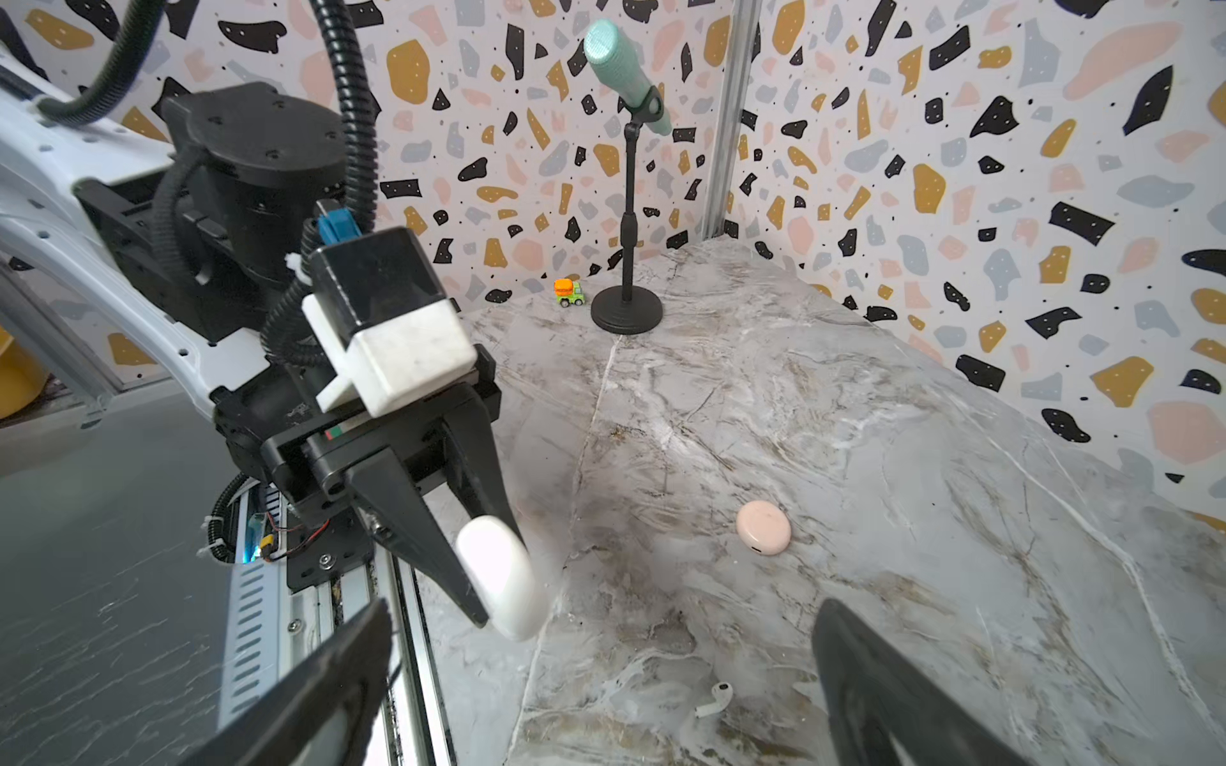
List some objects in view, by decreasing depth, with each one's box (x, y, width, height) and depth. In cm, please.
1. toy truck: [554, 278, 31, 29]; 69.3 cm
2. black microphone stand: [591, 86, 72, 249]; 67.6 cm
3. mint green cylinder: [584, 20, 88, 115]; 41.6 cm
4. round pink case: [736, 500, 55, 55]; 40.8 cm

